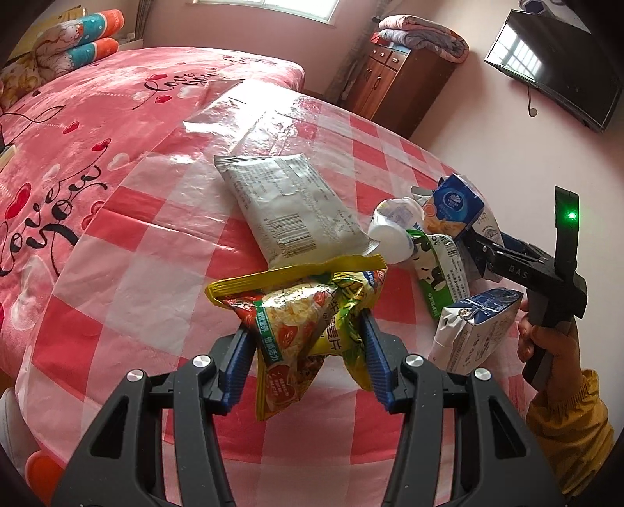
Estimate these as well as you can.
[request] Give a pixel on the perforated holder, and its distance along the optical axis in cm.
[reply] I can't find the perforated holder in this picture.
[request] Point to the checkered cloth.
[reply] (164, 249)
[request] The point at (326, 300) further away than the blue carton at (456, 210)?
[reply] No
